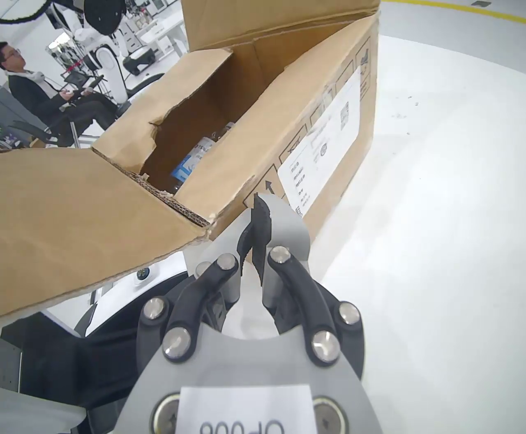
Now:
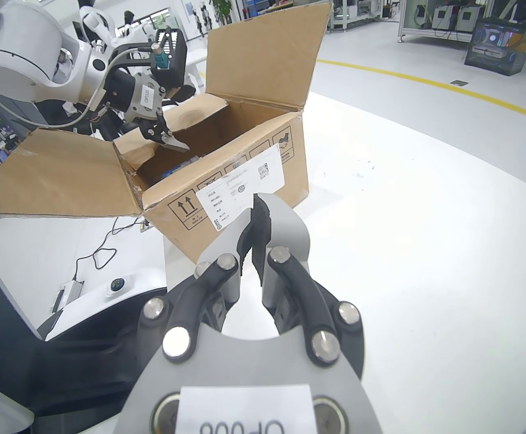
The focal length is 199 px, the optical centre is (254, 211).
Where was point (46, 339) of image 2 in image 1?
[85, 335]
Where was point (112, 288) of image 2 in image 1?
[139, 277]
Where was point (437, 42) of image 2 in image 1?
out of view
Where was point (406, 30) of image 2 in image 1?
out of view
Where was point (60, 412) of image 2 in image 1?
[109, 402]
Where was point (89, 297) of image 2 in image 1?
[119, 288]
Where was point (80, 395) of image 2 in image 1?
[125, 384]
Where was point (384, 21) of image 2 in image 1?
out of view
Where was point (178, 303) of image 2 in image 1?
on the gripper
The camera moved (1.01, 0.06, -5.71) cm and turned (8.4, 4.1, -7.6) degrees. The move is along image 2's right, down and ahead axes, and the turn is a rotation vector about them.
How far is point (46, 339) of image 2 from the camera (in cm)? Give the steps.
In image 1: (85, 335)
Lens distortion: too large to triangulate
Depth by eye ≈ 57.9 cm
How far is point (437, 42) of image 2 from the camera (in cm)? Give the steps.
In image 1: out of view, so can't triangulate
Depth by eye ≈ 227.6 cm
